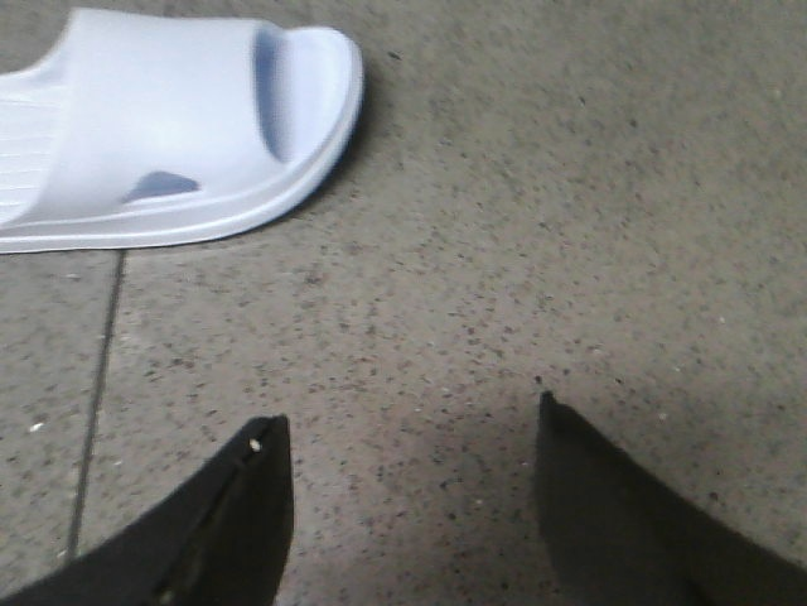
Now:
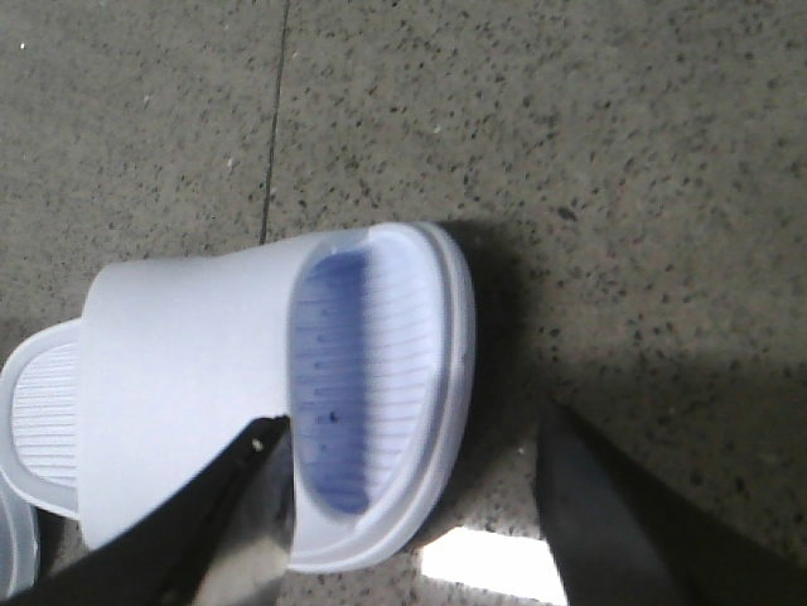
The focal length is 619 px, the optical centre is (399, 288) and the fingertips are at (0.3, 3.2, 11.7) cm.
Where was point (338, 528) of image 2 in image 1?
[276, 166]
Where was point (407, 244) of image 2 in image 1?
[321, 41]
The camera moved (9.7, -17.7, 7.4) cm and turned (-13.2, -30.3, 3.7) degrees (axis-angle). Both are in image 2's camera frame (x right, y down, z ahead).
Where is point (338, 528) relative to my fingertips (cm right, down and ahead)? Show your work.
In image 1: (276, 166)
Lens distortion: small
Corrected for the turn = (276, 166) rotated by (13.2, 30.3, -3.7) degrees = (604, -5)
Shift in y = -5 - 528 = -533 px
Pixels from centre = -5 - 288 = -293 px
Depth = (focal length · move down - pixels from centre · move ahead) / shift = (619 · (-17.7) - (-293) · 7.4) / (-533) = (-10956.3 - (-2168.2)) / (-533) = -8788.1 / (-533) = 16.5 cm
Right of the camera = (x - centre x) · depth / focal length = (338 - 399) · 16.5 / 619 = -1.6 cm
Down from the camera = (y - centre y) · depth / focal length = (528 - 288) · 16.5 / 619 = 6.4 cm
Offset = (right, down, depth) - fingertips = (-1.6, 6.4, 16.5) - (0.3, 3.2, 11.7) = (-1.9, 3.2, 4.8) cm
Between the fingers? no
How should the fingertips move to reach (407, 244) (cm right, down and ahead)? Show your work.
In image 1: (321, 41)
Lens distortion: small
Corrected for the turn = (321, 41) rotated by (13.2, 30.3, -3.7) degrees = (652, -180)
Shift in y = -180 - 244 = -424 px
Pixels from centre = -180 - 288 = -468 px
Depth = (focal length · move down - pixels from centre · move ahead) / shift = (619 · (-17.7) - (-468) · 7.4) / (-424) = (-10956.3 - (-3463.2)) / (-424) = -7493.1 / (-424) = 17.7 cm
Right of the camera = (x - centre x) · depth / focal length = (407 - 399) · 17.7 / 619 = 0.2 cm
Down from the camera = (y - centre y) · depth / focal length = (244 - 288) · 17.7 / 619 = -1.3 cm
Offset = (right, down, depth) - fingertips = (0.2, -1.3, 17.7) - (0.3, 3.2, 11.7) = (-0.1, -4.5, 6.0) cm
Between the fingers? no
